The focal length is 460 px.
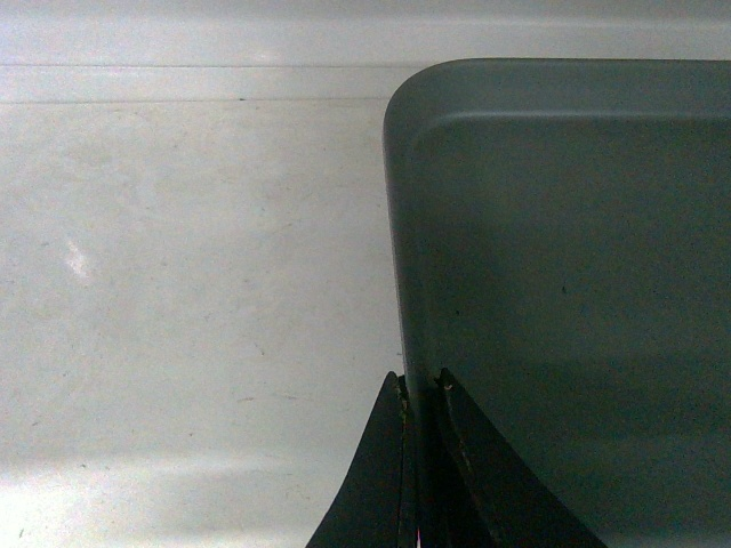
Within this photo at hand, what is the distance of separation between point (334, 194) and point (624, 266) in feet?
0.51

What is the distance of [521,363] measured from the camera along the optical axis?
11.0 centimetres

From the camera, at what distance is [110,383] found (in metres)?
0.17

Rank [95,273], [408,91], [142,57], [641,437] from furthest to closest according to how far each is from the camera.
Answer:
[142,57] → [95,273] → [408,91] → [641,437]

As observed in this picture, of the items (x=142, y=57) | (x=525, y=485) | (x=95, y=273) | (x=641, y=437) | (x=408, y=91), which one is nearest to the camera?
(x=525, y=485)

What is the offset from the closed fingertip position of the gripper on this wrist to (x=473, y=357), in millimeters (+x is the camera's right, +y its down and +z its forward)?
(16, -4, 10)

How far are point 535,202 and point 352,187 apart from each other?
0.422 ft

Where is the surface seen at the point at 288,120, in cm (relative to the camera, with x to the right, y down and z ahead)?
(-5.1, -9.9, 28.4)

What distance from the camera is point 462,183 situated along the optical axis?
140 millimetres

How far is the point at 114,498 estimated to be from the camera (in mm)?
154

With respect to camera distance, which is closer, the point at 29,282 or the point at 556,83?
the point at 556,83

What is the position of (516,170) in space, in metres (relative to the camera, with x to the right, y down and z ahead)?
(0.045, -0.035, 0.143)

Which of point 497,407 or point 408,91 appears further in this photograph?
point 408,91

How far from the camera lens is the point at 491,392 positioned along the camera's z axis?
10.5 cm

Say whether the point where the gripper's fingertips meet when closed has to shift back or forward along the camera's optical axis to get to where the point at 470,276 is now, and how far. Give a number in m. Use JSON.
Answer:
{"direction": "forward", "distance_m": 0.022}

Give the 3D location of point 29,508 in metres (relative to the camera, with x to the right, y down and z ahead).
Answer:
(-0.110, 0.074, 0.148)

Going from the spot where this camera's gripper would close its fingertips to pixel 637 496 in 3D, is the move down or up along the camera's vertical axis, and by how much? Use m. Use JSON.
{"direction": "down", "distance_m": 0.023}

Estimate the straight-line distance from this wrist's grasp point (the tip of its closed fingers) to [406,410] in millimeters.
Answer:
19

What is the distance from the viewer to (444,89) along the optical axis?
14.9 centimetres

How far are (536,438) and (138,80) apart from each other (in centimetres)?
29.8

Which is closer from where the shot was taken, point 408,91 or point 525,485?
point 525,485

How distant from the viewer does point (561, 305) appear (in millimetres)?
119

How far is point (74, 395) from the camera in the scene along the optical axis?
17.1 cm

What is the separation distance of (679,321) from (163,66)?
29.3 centimetres

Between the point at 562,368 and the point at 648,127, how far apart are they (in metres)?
0.10

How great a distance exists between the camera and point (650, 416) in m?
0.10
